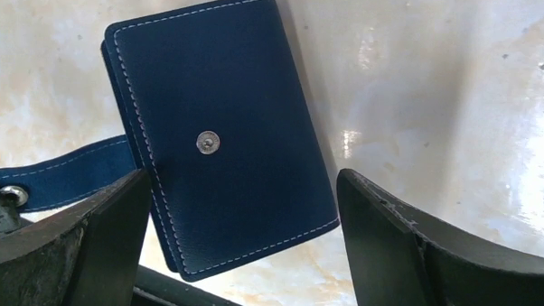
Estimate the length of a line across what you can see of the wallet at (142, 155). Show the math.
True span ≈ 11.1 cm
Endpoints: (27, 190), (306, 106)
Span in the image = √((306 − 27)² + (190 − 106)²) = 291 px
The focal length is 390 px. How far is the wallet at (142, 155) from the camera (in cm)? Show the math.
Distance from the camera = focal length × true span / span in the image = 390 × 11.1 / 291 = 14.9 cm
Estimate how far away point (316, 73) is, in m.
0.172
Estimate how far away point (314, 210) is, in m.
0.163
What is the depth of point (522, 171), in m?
0.145
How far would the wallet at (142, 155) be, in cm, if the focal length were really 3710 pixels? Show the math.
Distance from the camera = focal length × true span / span in the image = 3710 × 11.1 / 291 = 141.5 cm
